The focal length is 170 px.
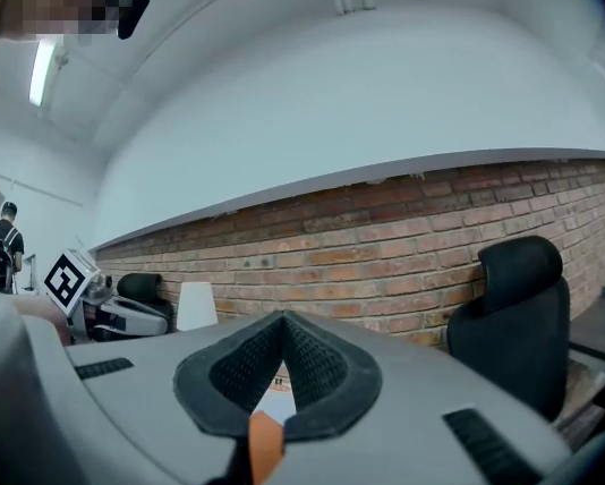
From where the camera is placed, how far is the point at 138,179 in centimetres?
90.7

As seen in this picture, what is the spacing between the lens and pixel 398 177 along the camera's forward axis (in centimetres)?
54.9

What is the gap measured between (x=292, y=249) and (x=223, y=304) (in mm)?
397

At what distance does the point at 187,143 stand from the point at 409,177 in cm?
110.2

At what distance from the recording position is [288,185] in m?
0.526

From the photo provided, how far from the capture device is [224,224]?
29.31 inches

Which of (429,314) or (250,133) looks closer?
(429,314)

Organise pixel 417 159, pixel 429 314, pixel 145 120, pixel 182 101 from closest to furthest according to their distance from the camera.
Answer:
1. pixel 417 159
2. pixel 429 314
3. pixel 182 101
4. pixel 145 120

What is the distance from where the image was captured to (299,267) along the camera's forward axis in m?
0.614

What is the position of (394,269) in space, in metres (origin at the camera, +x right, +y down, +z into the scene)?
(0.295, 0.087, 0.520)

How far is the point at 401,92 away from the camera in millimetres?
438

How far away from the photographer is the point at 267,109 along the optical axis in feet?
1.954

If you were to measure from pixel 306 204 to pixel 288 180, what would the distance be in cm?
14.6

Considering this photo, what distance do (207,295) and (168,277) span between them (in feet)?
1.626

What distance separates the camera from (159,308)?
737mm

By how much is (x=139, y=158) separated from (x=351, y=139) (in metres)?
1.671

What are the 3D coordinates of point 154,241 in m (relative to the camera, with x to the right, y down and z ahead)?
(-1.011, 0.014, 0.929)

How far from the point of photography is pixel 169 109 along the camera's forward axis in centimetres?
96.3

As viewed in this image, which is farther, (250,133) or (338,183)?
(250,133)

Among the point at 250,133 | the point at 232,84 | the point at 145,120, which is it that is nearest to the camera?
the point at 250,133

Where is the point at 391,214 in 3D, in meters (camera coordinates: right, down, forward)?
(0.300, -0.089, 0.544)

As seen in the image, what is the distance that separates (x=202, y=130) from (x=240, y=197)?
56.3 centimetres

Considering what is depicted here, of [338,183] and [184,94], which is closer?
[338,183]
